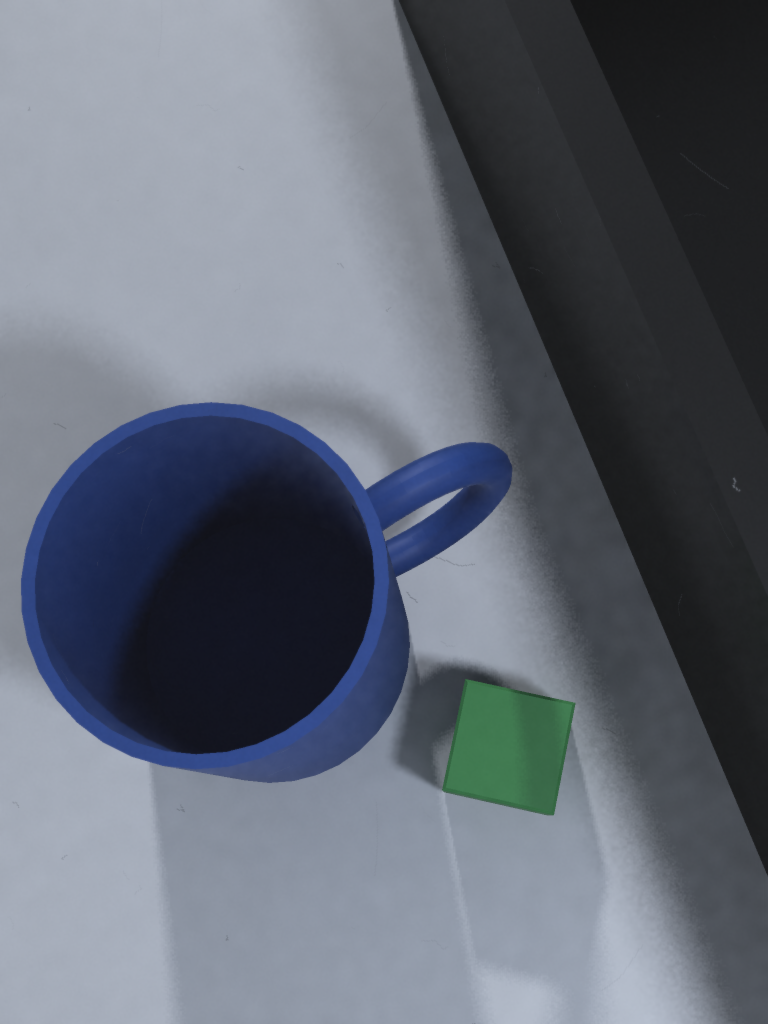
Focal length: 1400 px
[request] Work out how far the surface at (751, 44) is from the camera's viewpoint. A rough figure will do.
[reply] about 43 centimetres
[request] What's the camera's distance to the block at pixel (509, 747)? A rough figure will do.
[reply] about 36 centimetres
[request] What is the depth separation between the surface at (76, 551) and the mug at pixel (236, 588), the farther of the two? A rough figure will do.
[reply] about 8 centimetres
[request] For the surface at (565, 292) and the surface at (479, 210), whose distance to the camera is larger?
[reply] the surface at (479, 210)
[request] Quick one: depth of the surface at (745, 795)? A rough figure will do.
[reply] about 37 centimetres
[request] Tell me the distance between the camera and the surface at (485, 111). A rough figure will do.
[reply] about 37 centimetres
